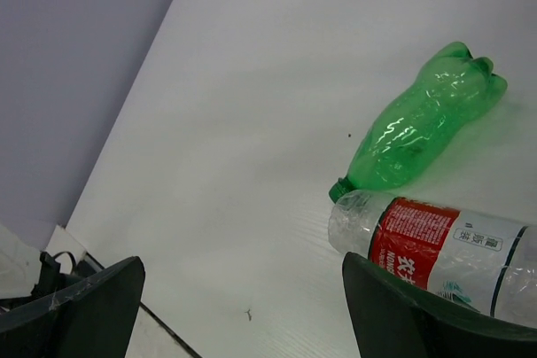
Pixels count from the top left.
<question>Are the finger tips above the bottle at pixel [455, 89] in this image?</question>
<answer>no</answer>
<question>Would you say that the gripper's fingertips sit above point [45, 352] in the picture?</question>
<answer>yes</answer>
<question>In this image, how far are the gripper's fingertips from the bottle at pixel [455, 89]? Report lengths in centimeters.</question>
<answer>21.5</answer>
